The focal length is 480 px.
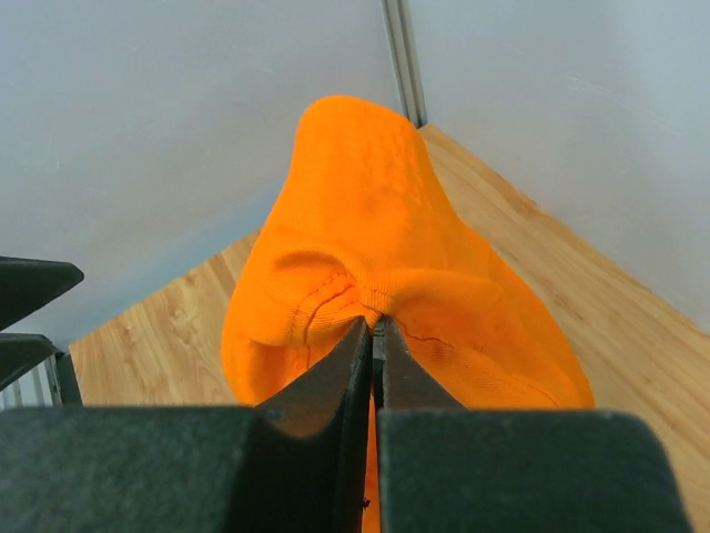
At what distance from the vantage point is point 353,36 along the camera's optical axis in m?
0.725

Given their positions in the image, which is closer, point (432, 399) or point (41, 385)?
point (432, 399)

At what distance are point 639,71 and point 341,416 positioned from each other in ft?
1.594

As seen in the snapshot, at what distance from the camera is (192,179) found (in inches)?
29.30

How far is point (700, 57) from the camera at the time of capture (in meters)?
0.365

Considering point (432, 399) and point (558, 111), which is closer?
point (432, 399)

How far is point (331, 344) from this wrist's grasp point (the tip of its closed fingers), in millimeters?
17

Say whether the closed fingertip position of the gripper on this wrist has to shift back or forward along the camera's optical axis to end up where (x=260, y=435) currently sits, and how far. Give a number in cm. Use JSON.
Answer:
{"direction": "back", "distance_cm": 11.1}

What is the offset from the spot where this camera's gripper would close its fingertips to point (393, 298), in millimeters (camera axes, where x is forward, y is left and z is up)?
(-4, -5, 9)

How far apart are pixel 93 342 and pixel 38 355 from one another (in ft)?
1.848

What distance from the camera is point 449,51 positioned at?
681 mm

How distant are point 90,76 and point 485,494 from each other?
0.692 metres

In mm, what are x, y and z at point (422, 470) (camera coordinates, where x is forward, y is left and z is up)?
(31, -5, -13)

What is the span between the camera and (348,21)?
709mm

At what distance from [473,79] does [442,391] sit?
669 mm

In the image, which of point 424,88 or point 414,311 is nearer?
point 414,311

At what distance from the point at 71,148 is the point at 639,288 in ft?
2.463

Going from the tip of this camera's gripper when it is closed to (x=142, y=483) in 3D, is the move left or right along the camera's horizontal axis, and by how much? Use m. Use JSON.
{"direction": "left", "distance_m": 0.021}

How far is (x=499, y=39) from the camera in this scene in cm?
57.3

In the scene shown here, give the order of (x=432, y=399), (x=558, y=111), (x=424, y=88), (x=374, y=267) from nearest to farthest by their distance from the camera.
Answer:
(x=432, y=399) < (x=374, y=267) < (x=558, y=111) < (x=424, y=88)

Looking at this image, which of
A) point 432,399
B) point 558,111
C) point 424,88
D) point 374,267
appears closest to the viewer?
point 432,399

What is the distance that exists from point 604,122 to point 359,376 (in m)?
0.515

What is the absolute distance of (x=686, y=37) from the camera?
367 mm

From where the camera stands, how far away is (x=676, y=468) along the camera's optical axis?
46.9 cm

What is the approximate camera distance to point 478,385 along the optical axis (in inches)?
6.12

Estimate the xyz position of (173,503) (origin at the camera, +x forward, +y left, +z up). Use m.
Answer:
(0.031, 0.011, -0.015)

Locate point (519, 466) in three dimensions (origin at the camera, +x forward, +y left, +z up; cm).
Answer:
(3.1, -1.1, -1.3)
